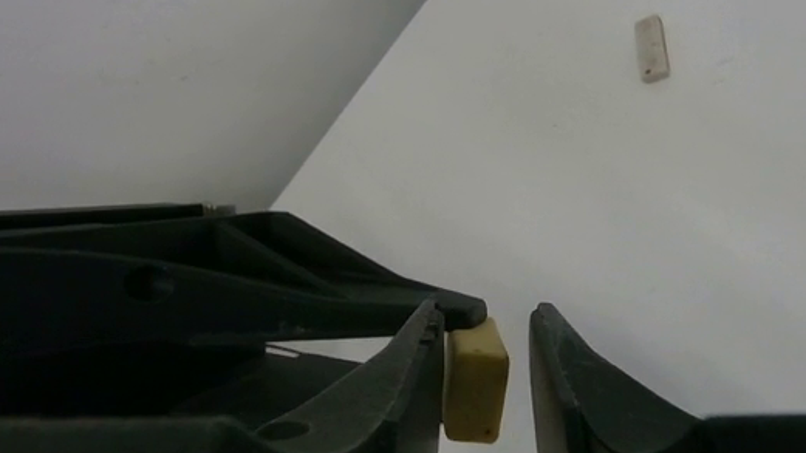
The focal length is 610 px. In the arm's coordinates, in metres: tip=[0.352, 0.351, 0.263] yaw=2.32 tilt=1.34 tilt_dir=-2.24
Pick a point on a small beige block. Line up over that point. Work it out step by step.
Small beige block: pixel (475, 387)
Where the gripper would land: (746, 429)
Offset right in the picture ≈ -0.001 m
Offset up in the picture ≈ -0.018 m, ignoring height (the point only appears above the landing spot because of the viewpoint)
Picture right, in the arm's axes = (cos(yaw), sin(yaw)) = (cos(2.32), sin(2.32)) = (-0.681, 0.732)
Picture up, in the arm's axes = (-sin(yaw), cos(yaw)) = (-0.732, -0.681)
Move = offset right * picture right + offset up * picture up = -0.001 * (-0.681, 0.732) + (-0.018) * (-0.732, -0.681) = (0.014, 0.012) m
New position = tip + move = (0.352, 0.351) + (0.014, 0.012) = (0.366, 0.363) m
Distance to move = sqrt(0.014^2 + 0.012^2) = 0.018 m
Lined up already (within 0.02 m)? 0.018 < 0.02, so yes
